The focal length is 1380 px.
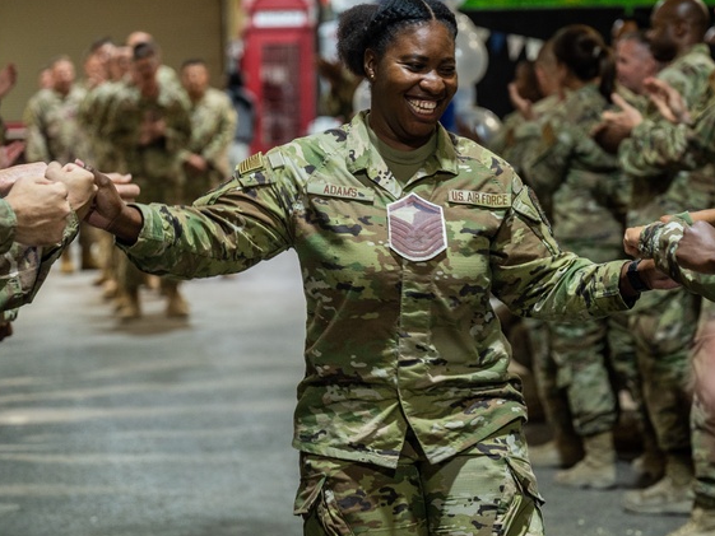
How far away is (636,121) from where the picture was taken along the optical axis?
5.27 m

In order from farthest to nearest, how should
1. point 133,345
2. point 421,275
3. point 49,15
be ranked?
point 49,15
point 133,345
point 421,275

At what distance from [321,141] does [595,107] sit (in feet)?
10.6

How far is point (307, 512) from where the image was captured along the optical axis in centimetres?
299

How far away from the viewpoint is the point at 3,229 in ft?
8.18

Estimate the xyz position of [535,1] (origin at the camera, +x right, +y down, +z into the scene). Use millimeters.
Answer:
(1559, -2333, 11965)

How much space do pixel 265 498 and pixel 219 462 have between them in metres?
0.71

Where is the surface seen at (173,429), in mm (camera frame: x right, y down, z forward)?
(-948, 839, 7282)

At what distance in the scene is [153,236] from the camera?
2904 mm

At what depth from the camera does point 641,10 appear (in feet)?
39.7

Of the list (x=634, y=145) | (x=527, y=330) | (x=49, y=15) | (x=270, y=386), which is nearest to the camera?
(x=634, y=145)

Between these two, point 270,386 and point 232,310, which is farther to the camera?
point 232,310

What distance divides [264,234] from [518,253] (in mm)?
567

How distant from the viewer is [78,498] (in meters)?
6.02

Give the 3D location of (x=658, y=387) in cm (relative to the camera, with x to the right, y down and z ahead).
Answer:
(121, 48, 551)

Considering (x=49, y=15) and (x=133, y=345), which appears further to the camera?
(x=49, y=15)

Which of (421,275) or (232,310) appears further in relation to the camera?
(232,310)

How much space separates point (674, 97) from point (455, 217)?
2.33 m

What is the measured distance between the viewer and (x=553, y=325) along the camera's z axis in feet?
20.0

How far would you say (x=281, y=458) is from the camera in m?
6.61

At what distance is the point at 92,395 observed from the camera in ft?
27.2

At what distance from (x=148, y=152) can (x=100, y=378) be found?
8.94 feet

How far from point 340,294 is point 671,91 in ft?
8.22
